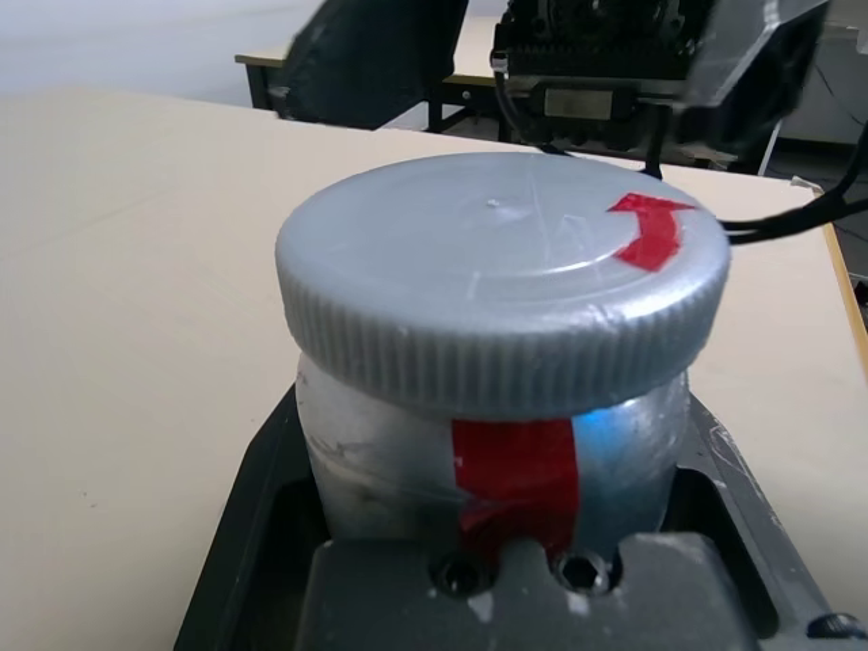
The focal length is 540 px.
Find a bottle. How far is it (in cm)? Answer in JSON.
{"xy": [502, 312], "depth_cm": 6.1}
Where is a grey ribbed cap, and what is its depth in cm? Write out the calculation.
Location: (471, 285)
Edges: (281, 286), (722, 286)
Size in the image = 722 - 281 = 441 px
True size ≈ 5.7 cm
Depth = focal length × true size / size in the image = 540 × 5.7 / 441 = 7.0 cm
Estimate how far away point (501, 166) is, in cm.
9.6
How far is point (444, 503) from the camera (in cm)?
7.1
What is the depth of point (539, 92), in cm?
17.1
